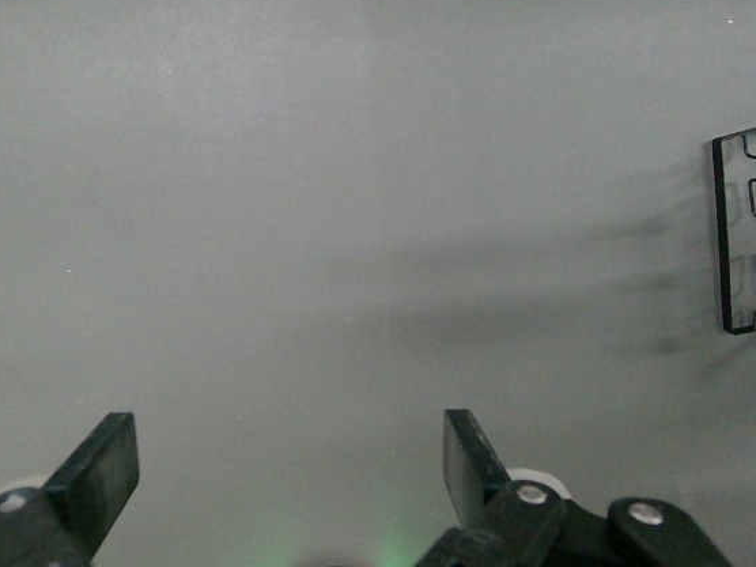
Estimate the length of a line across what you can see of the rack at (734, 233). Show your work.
Actual size ≈ 22.8 cm
Edge pixels: (732, 133), (732, 333)
Apparent size = 333 - 133 = 200 px
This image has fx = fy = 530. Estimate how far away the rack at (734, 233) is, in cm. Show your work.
Distance from the camera = focal length * actual size / apparent size = 530 * 22.8 / 200 = 60.4 cm
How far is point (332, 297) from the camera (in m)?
0.603
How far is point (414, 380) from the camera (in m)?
0.624
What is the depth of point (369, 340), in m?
0.614
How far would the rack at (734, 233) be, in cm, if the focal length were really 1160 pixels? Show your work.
Distance from the camera = focal length * actual size / apparent size = 1160 * 22.8 / 200 = 132.2 cm
